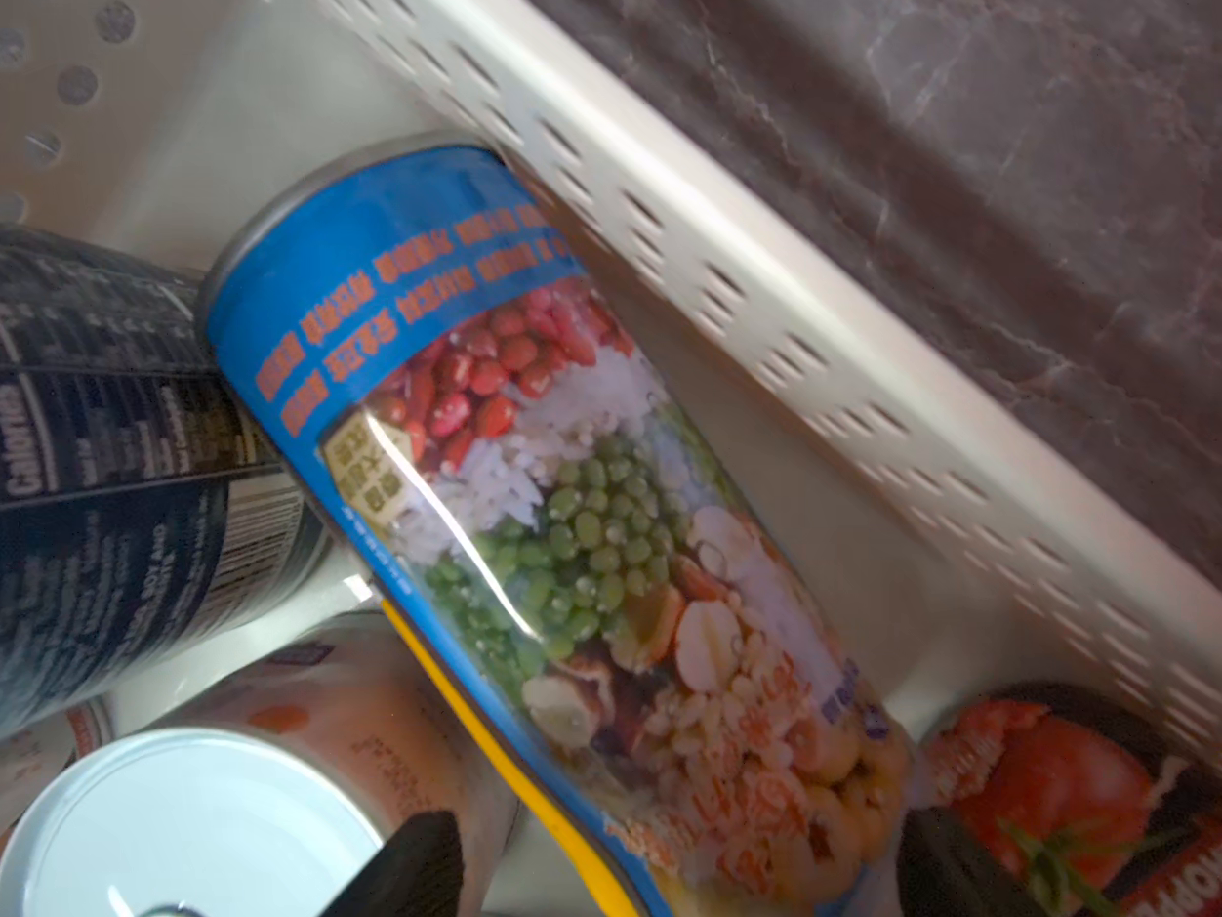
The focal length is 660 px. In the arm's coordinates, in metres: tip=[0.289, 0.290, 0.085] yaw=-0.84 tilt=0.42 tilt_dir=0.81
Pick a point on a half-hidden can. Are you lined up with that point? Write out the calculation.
Half-hidden can: at (599, 604)
Going straight down, the gripper lands at: (675, 827)
Offset right in the picture ≈ -0.012 m
Offset up in the picture ≈ 0.033 m
Picture right, in the arm's axes = (cos(yaw), sin(yaw)) = (cos(-0.84), sin(-0.84)) = (0.667, -0.745)
Picture up, in the arm's axes = (-sin(yaw), cos(yaw)) = (0.745, 0.667)
Move = offset right × picture right + offset up × picture up = -0.012 × (0.667, -0.745) + 0.033 × (0.745, 0.667) = (0.017, 0.031) m
Target = tip + move = (0.289, 0.290) + (0.017, 0.031) = (0.306, 0.321) m
Distance to move = √(0.017² + 0.031²) = 0.035 m
Lined up (within 0.02 m)? 0.035 ≥ 0.02, so no
